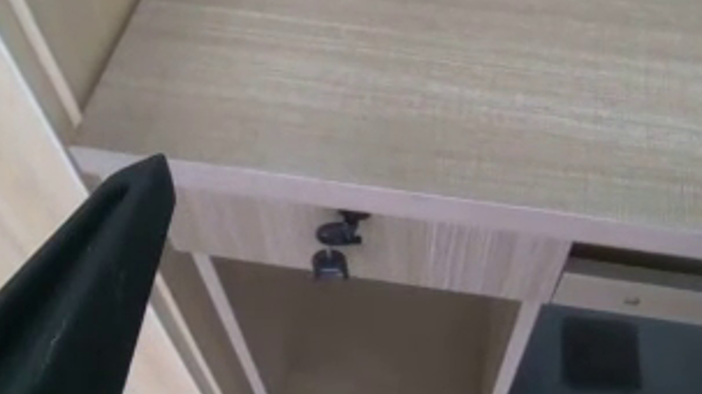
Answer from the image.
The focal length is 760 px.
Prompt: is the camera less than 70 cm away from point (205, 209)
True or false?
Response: true

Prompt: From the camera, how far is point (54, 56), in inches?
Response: 17.4 in

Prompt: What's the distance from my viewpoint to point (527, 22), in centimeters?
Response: 51.6 cm

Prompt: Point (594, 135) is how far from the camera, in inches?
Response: 18.2 in

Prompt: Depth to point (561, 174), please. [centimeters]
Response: 44.5 cm

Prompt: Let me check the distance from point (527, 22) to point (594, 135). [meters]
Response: 0.103 m

